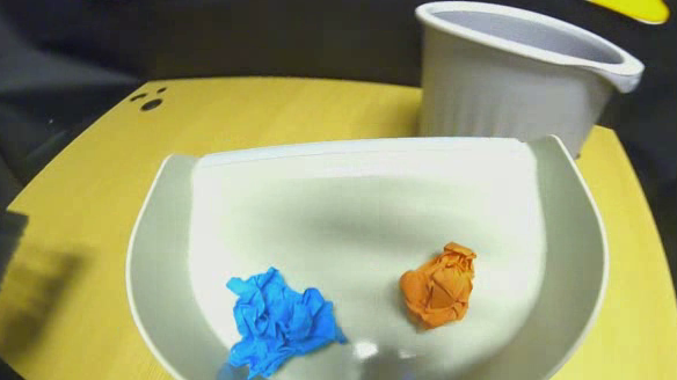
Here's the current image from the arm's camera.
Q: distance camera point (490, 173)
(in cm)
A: 16.1 cm
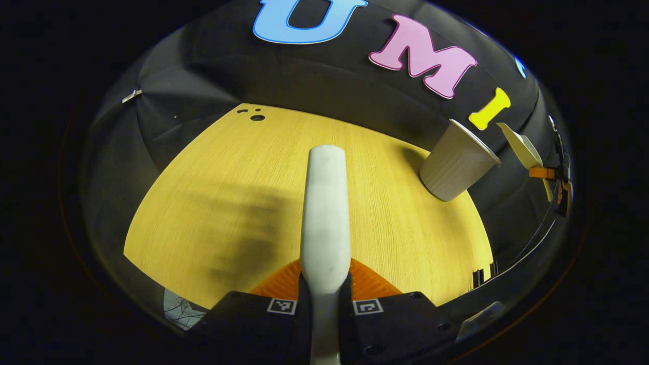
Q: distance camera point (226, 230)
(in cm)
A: 25.2 cm
